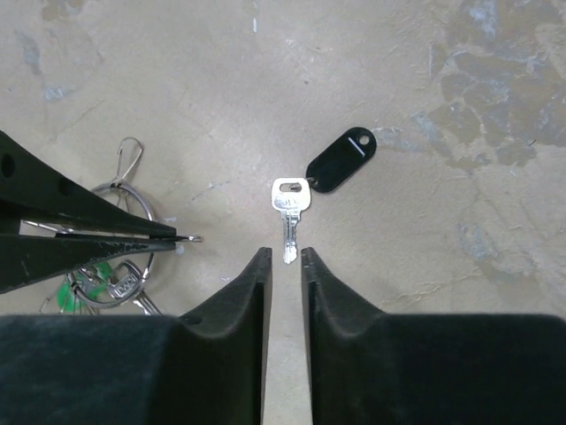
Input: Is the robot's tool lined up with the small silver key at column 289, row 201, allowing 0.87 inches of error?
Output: no
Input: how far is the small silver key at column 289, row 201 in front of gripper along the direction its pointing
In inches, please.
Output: 2.5 inches
